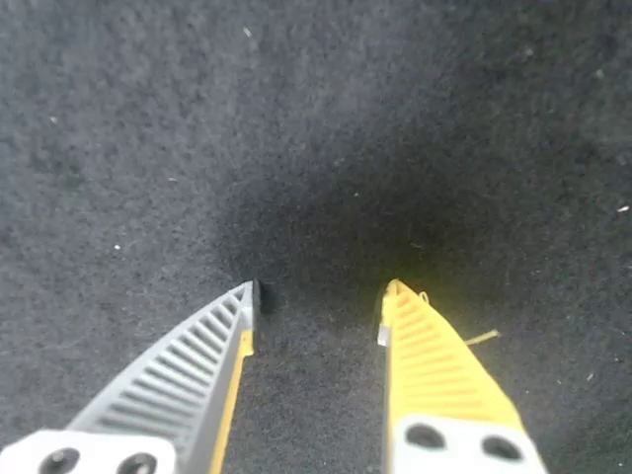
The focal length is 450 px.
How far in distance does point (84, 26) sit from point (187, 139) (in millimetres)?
38

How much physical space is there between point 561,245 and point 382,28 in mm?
88

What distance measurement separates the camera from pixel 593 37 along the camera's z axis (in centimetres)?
11.5

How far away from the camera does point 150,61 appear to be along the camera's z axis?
122mm

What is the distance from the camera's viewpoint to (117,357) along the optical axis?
17.2cm

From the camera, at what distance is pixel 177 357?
0.099m

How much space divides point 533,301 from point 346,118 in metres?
0.090

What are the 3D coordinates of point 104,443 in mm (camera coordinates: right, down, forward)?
(-32, 34, 72)

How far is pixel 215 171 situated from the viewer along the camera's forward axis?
137 millimetres

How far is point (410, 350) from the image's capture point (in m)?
0.101

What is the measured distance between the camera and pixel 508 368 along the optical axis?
16.7cm

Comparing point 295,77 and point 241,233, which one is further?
point 241,233

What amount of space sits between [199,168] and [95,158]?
0.100 ft

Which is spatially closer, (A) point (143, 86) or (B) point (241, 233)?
(A) point (143, 86)

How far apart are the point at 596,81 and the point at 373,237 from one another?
74mm

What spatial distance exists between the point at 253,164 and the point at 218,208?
1.9cm

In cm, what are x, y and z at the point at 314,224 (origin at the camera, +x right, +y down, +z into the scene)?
(0.3, -0.2, 14.4)

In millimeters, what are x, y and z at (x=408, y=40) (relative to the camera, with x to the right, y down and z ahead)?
(27, -49, 117)

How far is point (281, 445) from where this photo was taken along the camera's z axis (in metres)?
0.192

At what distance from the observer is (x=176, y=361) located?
3.85 inches
